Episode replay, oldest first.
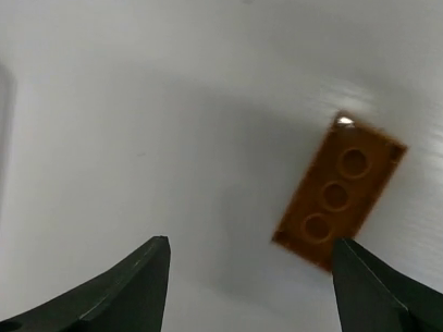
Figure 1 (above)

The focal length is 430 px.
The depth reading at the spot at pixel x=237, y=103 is 0.19 m.
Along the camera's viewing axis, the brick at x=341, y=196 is 0.18 m out.
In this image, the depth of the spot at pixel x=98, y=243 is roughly 0.23 m.
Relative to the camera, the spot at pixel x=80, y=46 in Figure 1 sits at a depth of 0.22 m.
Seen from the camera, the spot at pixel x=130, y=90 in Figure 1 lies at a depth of 0.21 m.
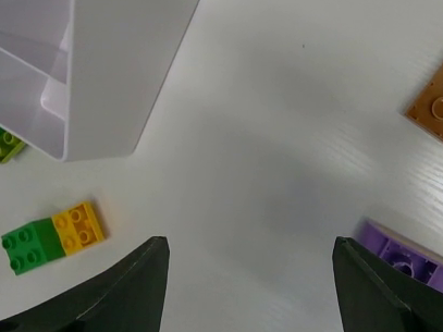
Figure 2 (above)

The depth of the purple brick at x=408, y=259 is 0.24 m.
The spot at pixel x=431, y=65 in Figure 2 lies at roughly 0.24 m from the camera.
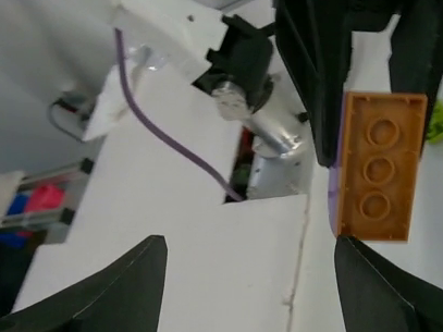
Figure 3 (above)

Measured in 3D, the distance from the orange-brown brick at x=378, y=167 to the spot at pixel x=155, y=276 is 0.10 m.
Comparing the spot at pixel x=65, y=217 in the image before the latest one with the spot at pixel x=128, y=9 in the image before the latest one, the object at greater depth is the spot at pixel x=65, y=217 in the image before the latest one.
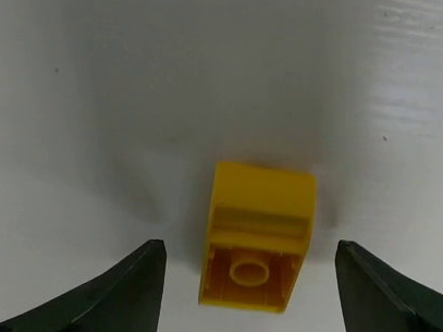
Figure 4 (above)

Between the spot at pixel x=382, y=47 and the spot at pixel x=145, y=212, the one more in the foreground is the spot at pixel x=382, y=47.
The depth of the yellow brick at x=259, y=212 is 0.13 m.
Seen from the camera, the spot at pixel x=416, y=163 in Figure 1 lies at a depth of 0.17 m.
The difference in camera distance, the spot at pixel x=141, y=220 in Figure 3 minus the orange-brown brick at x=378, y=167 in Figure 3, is 0.51 m.
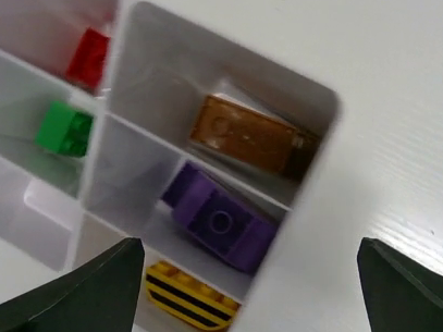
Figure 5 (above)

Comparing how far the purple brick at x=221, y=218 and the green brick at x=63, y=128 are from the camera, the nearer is the purple brick.
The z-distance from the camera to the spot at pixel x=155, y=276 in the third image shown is 0.13 m.
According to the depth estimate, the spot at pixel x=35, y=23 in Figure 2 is 0.31 m from the camera.
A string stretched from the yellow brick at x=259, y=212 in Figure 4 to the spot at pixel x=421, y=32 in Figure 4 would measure 0.07 m.
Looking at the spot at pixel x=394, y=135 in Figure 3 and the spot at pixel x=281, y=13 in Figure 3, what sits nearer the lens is the spot at pixel x=394, y=135 in Figure 3.
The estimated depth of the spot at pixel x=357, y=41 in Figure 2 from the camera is 0.26 m.
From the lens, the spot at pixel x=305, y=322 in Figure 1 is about 0.20 m away.
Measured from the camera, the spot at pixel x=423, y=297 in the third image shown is 0.08 m away.
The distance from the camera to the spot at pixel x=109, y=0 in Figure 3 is 0.41 m.
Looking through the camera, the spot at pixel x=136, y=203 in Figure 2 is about 0.32 m away.
